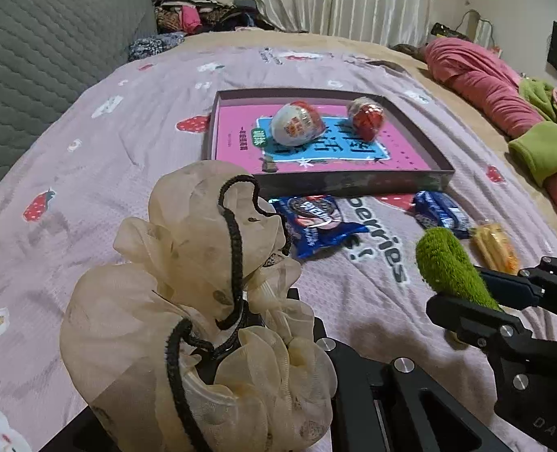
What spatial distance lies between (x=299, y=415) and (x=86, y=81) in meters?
0.983

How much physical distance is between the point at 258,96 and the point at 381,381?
1.382 ft

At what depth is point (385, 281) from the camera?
0.622 feet

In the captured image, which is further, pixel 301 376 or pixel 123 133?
pixel 123 133

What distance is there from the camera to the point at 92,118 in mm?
360

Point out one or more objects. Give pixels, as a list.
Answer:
- large beige sheer scrunchie (200, 318)

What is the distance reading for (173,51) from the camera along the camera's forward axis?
0.832 m

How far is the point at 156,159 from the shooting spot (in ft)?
0.918

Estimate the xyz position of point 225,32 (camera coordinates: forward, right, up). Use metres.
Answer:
(1.163, -0.318, 1.170)

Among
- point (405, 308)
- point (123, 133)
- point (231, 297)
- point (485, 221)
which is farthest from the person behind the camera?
point (123, 133)

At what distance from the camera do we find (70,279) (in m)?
0.162

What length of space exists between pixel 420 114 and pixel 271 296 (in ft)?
1.732

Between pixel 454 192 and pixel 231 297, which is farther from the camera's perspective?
pixel 454 192

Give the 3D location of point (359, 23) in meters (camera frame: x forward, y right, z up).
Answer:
(1.923, 0.868, 2.165)

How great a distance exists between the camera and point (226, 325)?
73 mm

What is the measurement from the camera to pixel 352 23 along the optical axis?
75.67 inches

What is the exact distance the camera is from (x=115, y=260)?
0.590 feet

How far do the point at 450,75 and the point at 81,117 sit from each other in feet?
3.750
